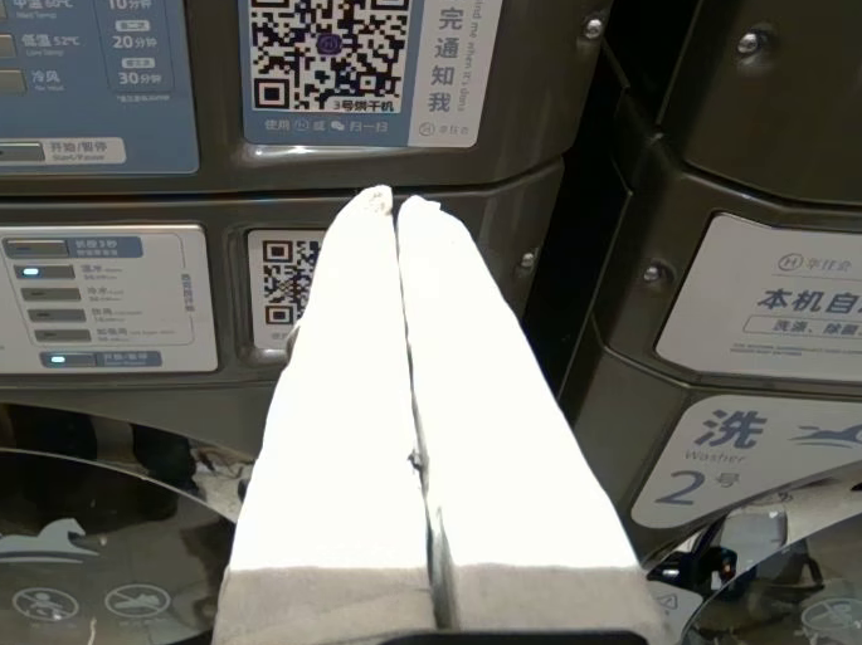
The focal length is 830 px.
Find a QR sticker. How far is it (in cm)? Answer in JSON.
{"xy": [326, 14], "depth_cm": 31.6}
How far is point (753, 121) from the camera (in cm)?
36.4
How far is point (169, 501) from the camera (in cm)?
58.7
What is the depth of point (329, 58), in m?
0.329
